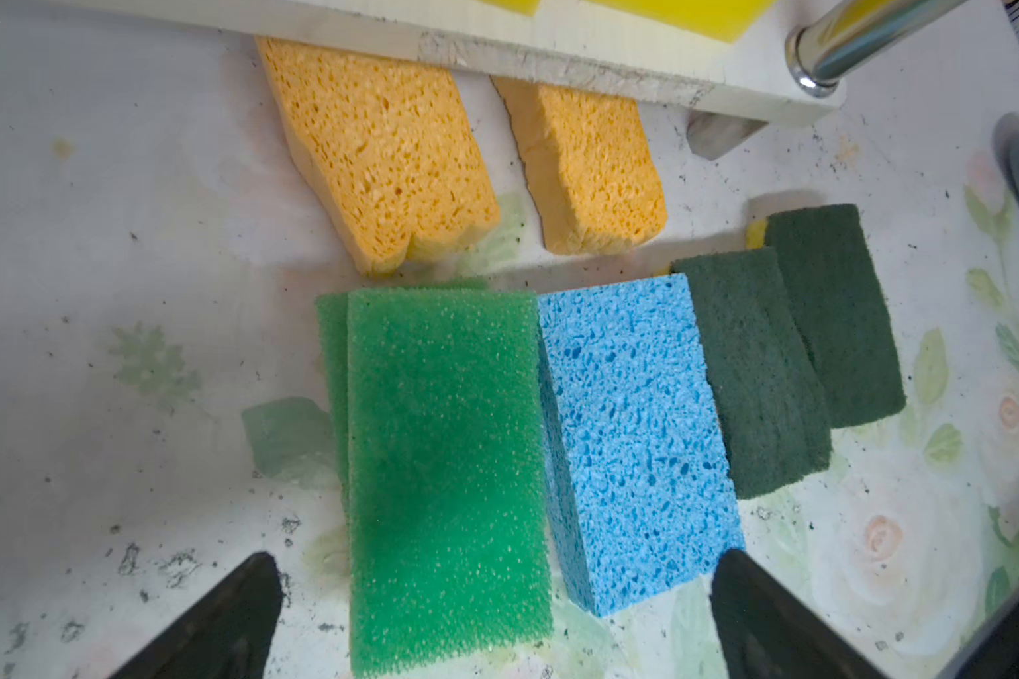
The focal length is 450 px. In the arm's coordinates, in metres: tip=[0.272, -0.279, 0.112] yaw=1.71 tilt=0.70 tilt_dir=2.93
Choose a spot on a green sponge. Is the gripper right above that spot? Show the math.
Green sponge: pixel (446, 490)
Where the gripper would land: (446, 523)
Offset right in the picture ≈ 0.000 m
Offset up in the picture ≈ 0.010 m
Picture right, in the arm's axes = (cos(yaw), sin(yaw)) = (cos(1.71), sin(1.71)) = (-0.139, 0.990)
Picture up, in the arm's axes = (-sin(yaw), cos(yaw)) = (-0.990, -0.139)
Move = offset right × picture right + offset up × picture up = 0.000 × (-0.139, 0.990) + 0.010 × (-0.990, -0.139) = (-0.010, -0.001) m
Target = tip + move = (0.272, -0.279) + (-0.010, -0.001) = (0.262, -0.280) m
Distance to move = √((-0.010)² + (-0.001)²) = 0.010 m
Lined up (within 0.02 m)? 0.010 < 0.02, so yes
